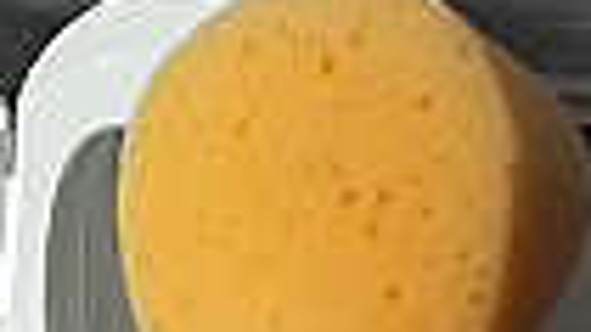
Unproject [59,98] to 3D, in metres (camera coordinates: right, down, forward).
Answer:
(-0.183, -0.052, 0.387)

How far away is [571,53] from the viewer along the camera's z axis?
14.85 inches

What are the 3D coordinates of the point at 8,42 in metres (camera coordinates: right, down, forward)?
(-0.405, -0.174, 0.709)

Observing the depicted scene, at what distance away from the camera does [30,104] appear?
0.419 m

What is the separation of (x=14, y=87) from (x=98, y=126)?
0.454m

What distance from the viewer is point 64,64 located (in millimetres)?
379

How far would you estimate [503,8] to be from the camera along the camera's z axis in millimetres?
310

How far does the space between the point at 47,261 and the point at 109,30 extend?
20.1 centimetres

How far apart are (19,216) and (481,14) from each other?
39.6cm

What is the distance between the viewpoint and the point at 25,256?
0.412m

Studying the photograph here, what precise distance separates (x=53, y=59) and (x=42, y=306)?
19.9cm

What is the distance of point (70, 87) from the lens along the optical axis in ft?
1.226

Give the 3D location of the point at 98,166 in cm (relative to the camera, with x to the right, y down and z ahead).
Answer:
(-16.3, 0.1, 40.9)

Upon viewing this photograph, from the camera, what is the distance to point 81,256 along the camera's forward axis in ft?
1.437

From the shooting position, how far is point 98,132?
366 millimetres

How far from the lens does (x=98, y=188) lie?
0.427 metres

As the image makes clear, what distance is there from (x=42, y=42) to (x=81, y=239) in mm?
423

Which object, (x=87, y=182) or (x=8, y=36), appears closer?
(x=87, y=182)

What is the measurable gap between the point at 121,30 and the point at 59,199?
158mm
